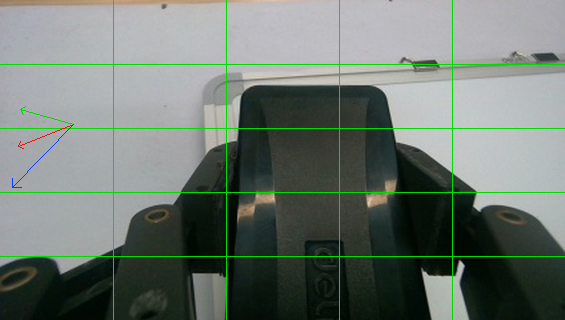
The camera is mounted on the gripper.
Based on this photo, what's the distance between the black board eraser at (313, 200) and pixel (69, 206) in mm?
135 mm.
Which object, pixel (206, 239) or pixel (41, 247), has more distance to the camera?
Pixel (41, 247).
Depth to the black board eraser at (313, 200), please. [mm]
77 mm.
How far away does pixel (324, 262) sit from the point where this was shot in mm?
70 mm.
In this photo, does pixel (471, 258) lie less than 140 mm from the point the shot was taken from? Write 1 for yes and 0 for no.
1
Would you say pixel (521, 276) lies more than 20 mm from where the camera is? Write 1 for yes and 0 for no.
1
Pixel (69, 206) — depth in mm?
145 mm.
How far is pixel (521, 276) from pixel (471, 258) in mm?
15 mm.
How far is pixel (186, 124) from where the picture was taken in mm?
177 mm.
